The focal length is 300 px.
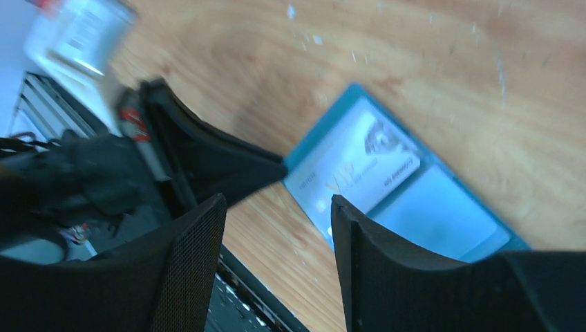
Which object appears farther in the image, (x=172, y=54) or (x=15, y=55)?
(x=15, y=55)

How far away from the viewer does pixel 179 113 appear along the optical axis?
0.627 feet

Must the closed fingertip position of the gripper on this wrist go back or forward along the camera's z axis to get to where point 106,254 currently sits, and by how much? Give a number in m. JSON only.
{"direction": "back", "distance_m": 0.073}

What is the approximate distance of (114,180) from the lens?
0.187 m

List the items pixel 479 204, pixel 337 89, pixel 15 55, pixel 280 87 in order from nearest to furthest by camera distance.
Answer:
pixel 479 204
pixel 337 89
pixel 280 87
pixel 15 55

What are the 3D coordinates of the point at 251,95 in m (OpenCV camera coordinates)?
(-0.037, -0.066, 0.288)

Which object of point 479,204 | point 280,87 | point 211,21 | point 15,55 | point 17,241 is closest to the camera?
point 17,241

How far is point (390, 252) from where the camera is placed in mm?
77

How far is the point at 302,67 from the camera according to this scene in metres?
0.262

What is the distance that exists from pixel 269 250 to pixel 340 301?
0.074 meters

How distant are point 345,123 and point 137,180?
0.512ft

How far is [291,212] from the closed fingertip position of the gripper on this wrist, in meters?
0.114

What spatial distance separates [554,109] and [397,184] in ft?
0.331

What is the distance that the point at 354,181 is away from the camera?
0.753 feet

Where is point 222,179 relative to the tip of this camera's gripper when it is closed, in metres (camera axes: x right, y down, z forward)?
(-0.047, -0.008, 0.082)

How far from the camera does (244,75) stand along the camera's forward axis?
0.966ft

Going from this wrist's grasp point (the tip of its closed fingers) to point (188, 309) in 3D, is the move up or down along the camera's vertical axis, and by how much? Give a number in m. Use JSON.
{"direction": "down", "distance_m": 0.027}

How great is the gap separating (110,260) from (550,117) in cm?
23.0

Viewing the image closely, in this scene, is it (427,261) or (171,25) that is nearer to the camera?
(427,261)

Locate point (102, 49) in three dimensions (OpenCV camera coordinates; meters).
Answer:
(-0.097, -0.059, 0.152)

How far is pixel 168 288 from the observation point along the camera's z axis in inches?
3.10

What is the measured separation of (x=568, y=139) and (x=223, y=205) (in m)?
0.199

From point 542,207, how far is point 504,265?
19.0cm

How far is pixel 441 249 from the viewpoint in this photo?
200 millimetres

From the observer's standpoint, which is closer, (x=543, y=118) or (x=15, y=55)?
(x=543, y=118)

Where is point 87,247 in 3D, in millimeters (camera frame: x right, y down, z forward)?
(-286, 118, 415)

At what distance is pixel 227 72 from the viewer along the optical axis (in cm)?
30.6
